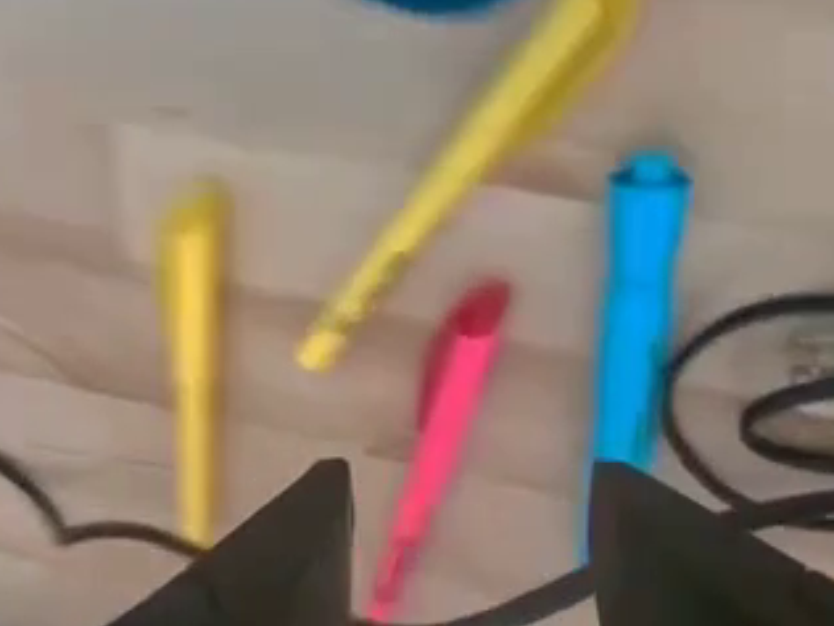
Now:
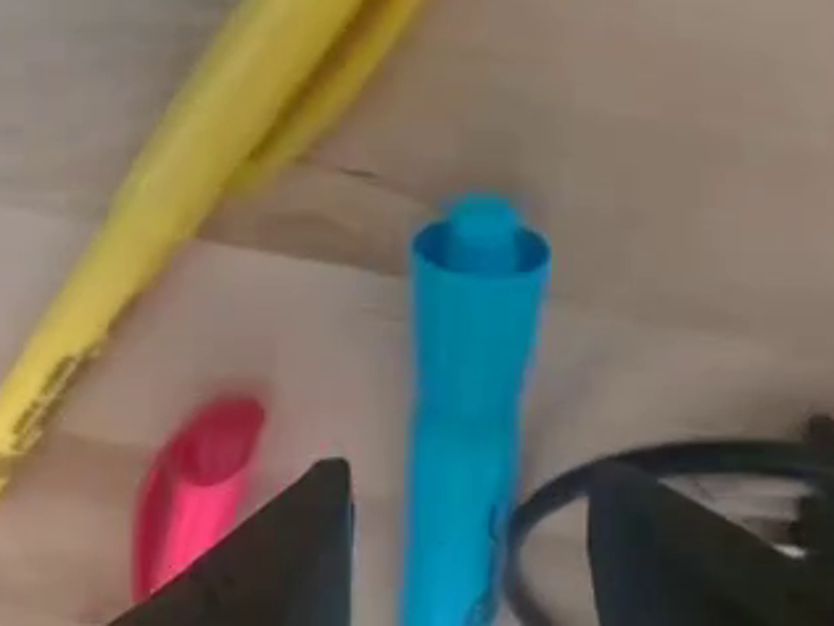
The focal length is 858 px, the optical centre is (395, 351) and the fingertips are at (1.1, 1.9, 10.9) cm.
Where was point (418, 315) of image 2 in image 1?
[613, 218]
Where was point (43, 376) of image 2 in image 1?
[380, 267]
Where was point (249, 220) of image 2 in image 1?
[510, 171]
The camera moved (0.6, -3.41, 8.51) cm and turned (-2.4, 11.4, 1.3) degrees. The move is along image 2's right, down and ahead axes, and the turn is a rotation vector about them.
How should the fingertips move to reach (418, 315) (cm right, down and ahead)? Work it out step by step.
Match in image 1: (613, 218)
Lens distortion: small
Corrected for the turn = (613, 218) rotated by (2.4, -11.4, -1.3) degrees = (435, 182)
Parallax in y = 182 - 315 = -133 px
Pixels from centre = 182 - 351 = -169 px
Depth = (focal length * move down - pixels from centre * move ahead) / parallax = (858 * (-3.41) - (-169) * 8.51) / (-133) = (-2925.78 - (-1438.19)) / (-133) = -1487.59 / (-133) = 11.2 cm
Right of the camera = (x - centre x) * depth / focal length = (418 - 395) * 11.2 / 858 = 0.3 cm
Down from the camera = (y - centre y) * depth / focal length = (315 - 351) * 11.2 / 858 = -0.5 cm
From the fingertips = (right, down, depth) - fingertips = (0.3, -0.5, 11.2) - (1.1, 1.9, 10.9) = (-0.8, -2.4, 0.3) cm
Is that point where the fingertips would close? no
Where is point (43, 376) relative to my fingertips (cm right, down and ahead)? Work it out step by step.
Match in image 1: (380, 267)
Lens distortion: small
Corrected for the turn = (380, 267) rotated by (2.4, -11.4, -1.3) degrees = (203, 230)
Parallax in x = 203 - 43 = 160 px
Pixels from centre = 203 - 395 = -192 px
Depth = (focal length * move right - pixels from centre * move ahead) / parallax = (858 * 0.6 - (-192) * 8.51) / 160 = (514.8 - (-1633.92)) / 160 = 2148.72 / 160 = 13.4 cm
Right of the camera = (x - centre x) * depth / focal length = (43 - 395) * 13.4 / 858 = -5.5 cm
Down from the camera = (y - centre y) * depth / focal length = (376 - 351) * 13.4 / 858 = 0.4 cm
From the fingertips = (right, down, depth) - fingertips = (-5.5, 0.4, 13.4) - (1.1, 1.9, 10.9) = (-6.6, -1.5, 2.5) cm
Is that point where the fingertips would close? no
